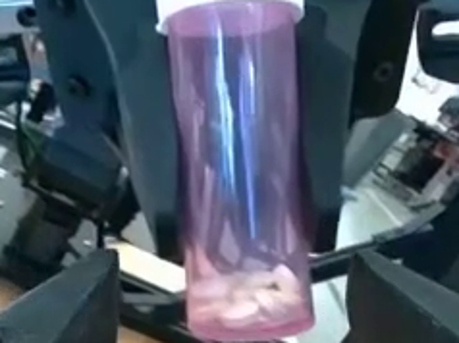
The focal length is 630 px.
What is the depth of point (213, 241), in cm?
11.0
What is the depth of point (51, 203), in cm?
60.1
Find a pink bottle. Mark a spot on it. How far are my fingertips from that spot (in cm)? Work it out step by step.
Where the fingertips would meet: pixel (247, 282), depth: about 11.0 cm
Pink bottle: pixel (230, 2), depth: about 10.6 cm
Ahead = object depth - fingertip depth = 10.6 - 11.0 = -0.4 cm
Right of the fingertips: about -0.3 cm
Down from the fingertips: about -4.8 cm
Distance = sqrt(ahead^2 + right^2 + down^2) = sqrt((-0.4)^2 + (-0.3)^2 + (-4.8)^2) = 4.8 cm
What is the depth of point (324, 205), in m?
0.111
